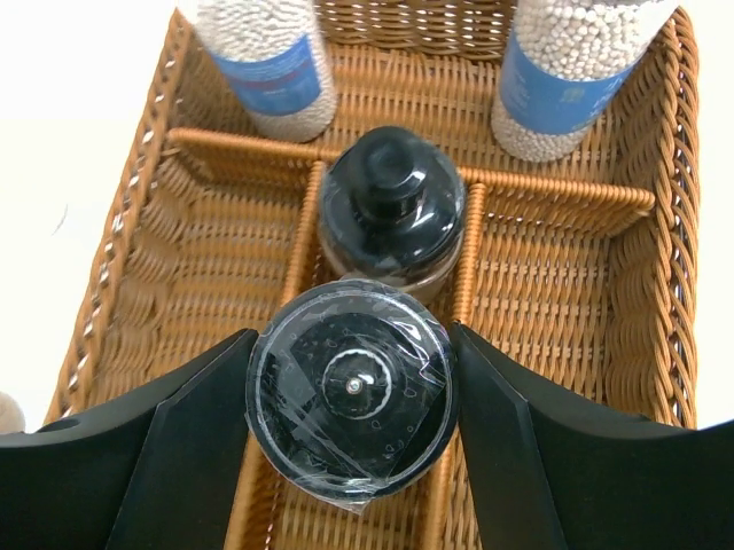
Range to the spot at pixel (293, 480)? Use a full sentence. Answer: From where the picture was taken, the spot at pixel (293, 480) is about 5.0 in away.
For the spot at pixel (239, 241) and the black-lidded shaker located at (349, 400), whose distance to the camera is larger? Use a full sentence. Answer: Depth comparison of the spot at pixel (239, 241) and the black-lidded shaker located at (349, 400): the farther is the spot at pixel (239, 241).
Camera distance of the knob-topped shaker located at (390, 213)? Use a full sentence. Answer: Relative to the camera, the knob-topped shaker located at (390, 213) sits at a depth of 6.0 in.
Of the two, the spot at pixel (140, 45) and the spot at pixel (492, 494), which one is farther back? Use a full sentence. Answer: In terms of distance to the camera, between the spot at pixel (140, 45) and the spot at pixel (492, 494) the larger belongs to the spot at pixel (140, 45).
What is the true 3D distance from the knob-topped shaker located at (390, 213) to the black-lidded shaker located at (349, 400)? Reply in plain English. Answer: Straight-line distance, the knob-topped shaker located at (390, 213) to the black-lidded shaker located at (349, 400): 2.5 in.
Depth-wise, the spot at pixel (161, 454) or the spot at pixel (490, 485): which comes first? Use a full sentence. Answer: Between the spot at pixel (161, 454) and the spot at pixel (490, 485), the lens is nearest to the spot at pixel (161, 454).
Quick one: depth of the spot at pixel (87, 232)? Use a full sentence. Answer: In camera coordinates, the spot at pixel (87, 232) has a depth of 11.9 in.
